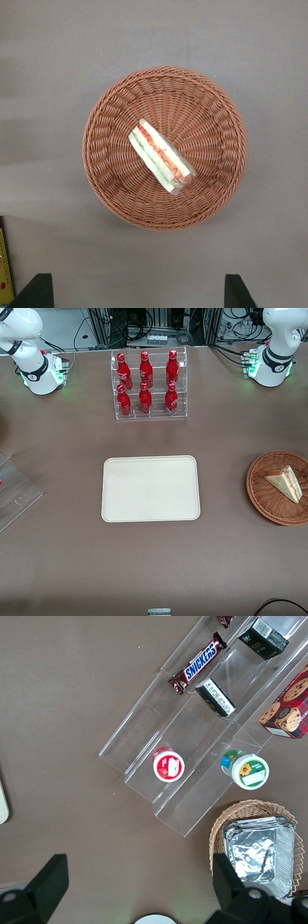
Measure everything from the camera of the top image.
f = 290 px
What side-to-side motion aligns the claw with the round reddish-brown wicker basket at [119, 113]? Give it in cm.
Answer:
6.6 to the left
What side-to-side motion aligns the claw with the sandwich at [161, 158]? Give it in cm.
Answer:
1.1 to the right
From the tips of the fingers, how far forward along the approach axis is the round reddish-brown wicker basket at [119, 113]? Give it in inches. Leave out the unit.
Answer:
16.2
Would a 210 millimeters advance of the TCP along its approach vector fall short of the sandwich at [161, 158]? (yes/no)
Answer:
Yes.
